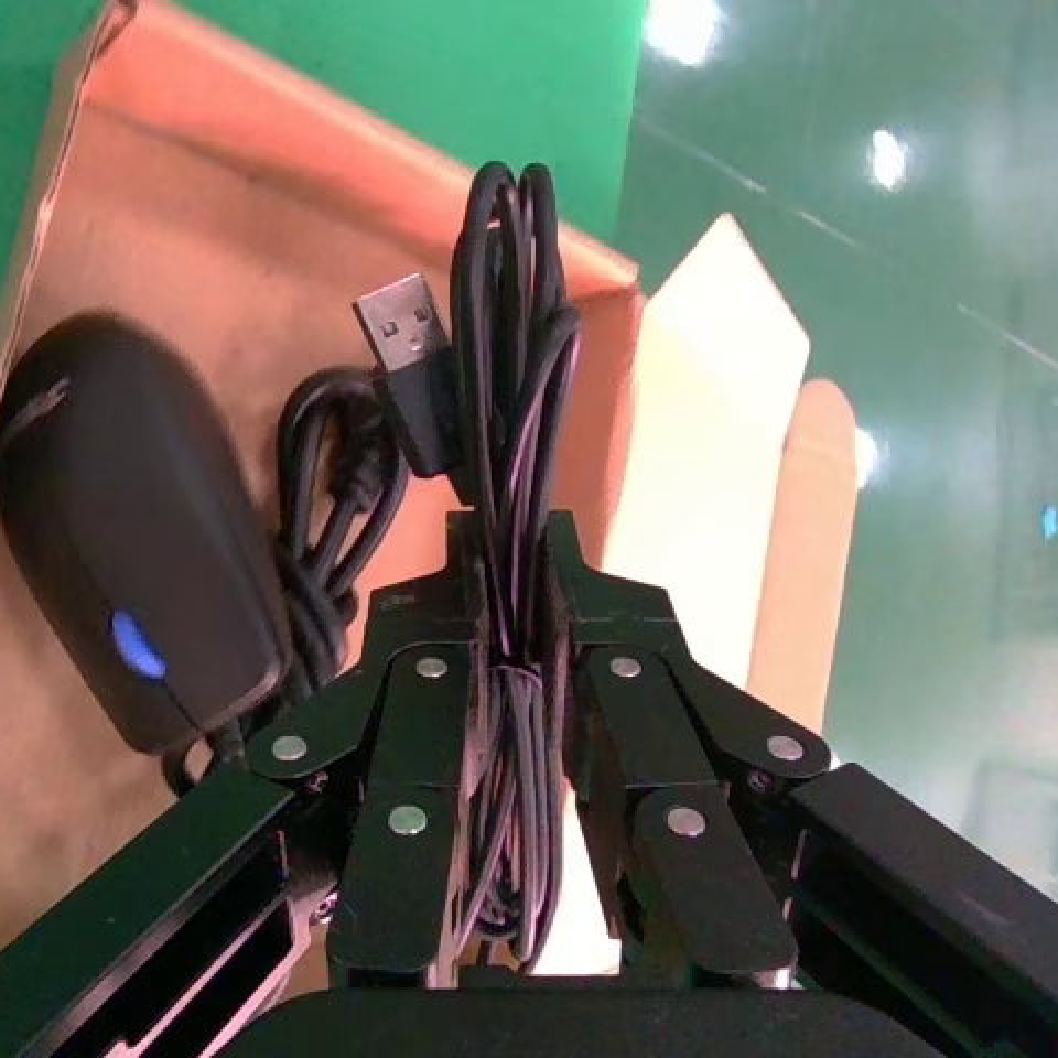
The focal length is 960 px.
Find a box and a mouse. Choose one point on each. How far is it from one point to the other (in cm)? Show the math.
Box: pixel (239, 203), depth ≈ 26.9 cm
Mouse: pixel (135, 530), depth ≈ 21.5 cm
Offset across the image ≈ 9.3 cm
Depth offset = 26.9 - 21.5 = 5.4 cm
Total distance = √(offset across the image² + depth offset²) = √(9.3² + 5.4²) = 10.8 cm
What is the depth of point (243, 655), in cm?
22.8
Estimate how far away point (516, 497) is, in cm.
14.2
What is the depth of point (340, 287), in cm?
28.9
